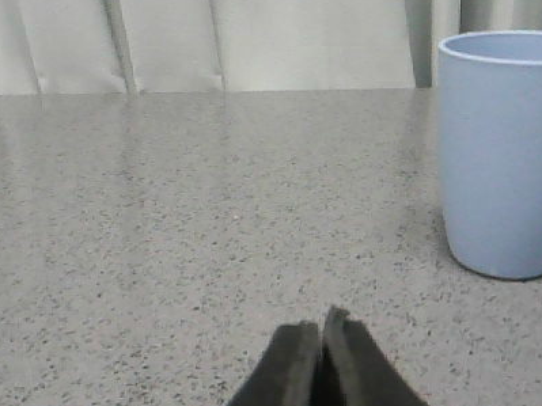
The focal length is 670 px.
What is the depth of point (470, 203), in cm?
30.6
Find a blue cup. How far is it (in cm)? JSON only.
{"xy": [525, 95], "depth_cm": 26.9}
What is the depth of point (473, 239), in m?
0.315
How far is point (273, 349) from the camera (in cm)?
10.4
